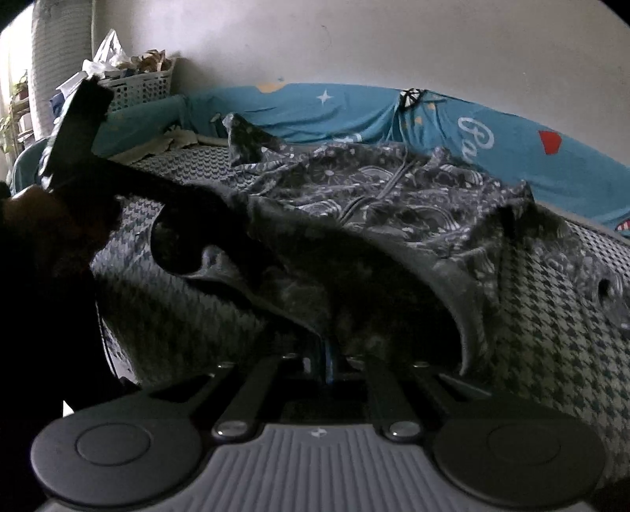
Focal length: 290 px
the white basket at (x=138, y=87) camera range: 0.689m.
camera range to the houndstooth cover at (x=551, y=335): 0.203m.
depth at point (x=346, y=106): 0.596m.
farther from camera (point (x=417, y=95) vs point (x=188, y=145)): Point (x=188, y=145).
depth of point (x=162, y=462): 0.041m.
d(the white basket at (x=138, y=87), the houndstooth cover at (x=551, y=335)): 1.163m.
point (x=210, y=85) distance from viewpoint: 0.803m.
